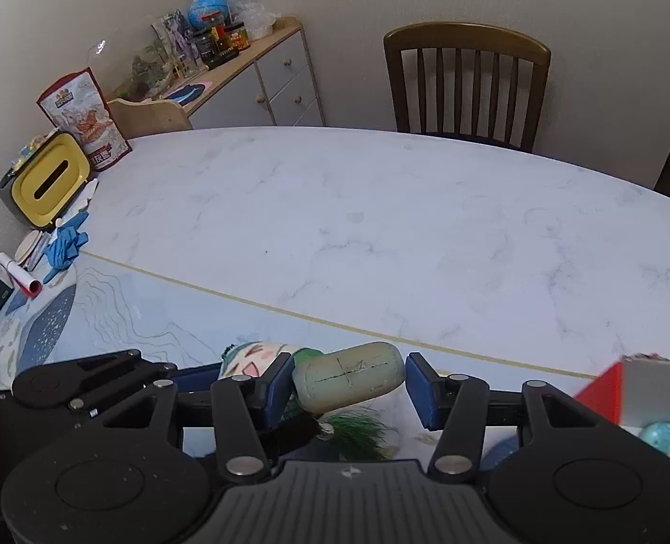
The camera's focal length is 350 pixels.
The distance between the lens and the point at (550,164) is 38.6 cm.
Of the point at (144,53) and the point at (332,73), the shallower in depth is the point at (144,53).
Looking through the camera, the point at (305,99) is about 106.5 cm away.
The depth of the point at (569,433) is 5.7 cm.
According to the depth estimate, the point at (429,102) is 94.4 cm from the camera.
